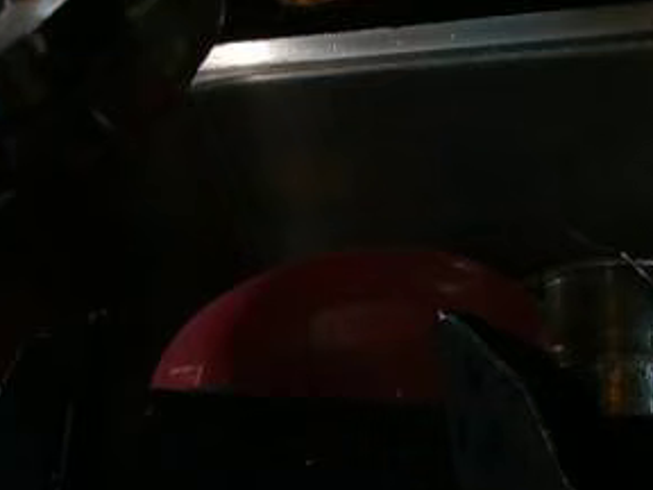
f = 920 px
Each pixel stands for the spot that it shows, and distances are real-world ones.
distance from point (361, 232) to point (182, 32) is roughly 32.5 centimeters
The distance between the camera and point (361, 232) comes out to 60.0 centimeters.
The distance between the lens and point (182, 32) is 28.6 centimeters.
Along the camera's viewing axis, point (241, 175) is 60.1 centimeters out.
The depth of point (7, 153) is 26.6 centimeters.
